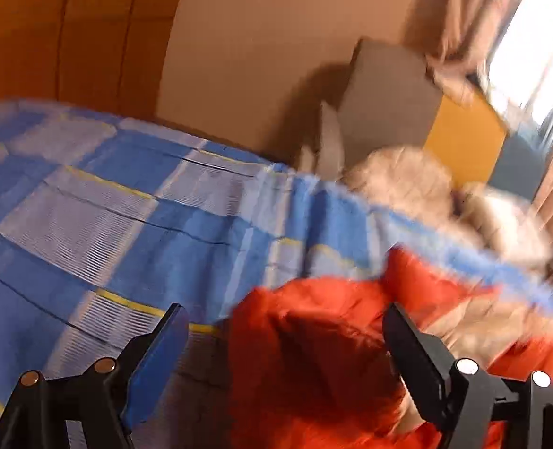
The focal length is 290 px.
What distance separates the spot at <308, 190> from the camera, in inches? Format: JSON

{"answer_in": 19.5}

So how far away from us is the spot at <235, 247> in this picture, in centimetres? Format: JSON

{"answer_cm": 33.9}

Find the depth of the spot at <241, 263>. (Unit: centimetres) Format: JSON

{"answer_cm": 32.7}

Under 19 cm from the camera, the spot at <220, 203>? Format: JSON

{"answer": false}

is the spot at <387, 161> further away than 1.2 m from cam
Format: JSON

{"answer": false}

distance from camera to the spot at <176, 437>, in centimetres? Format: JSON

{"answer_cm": 16.8}

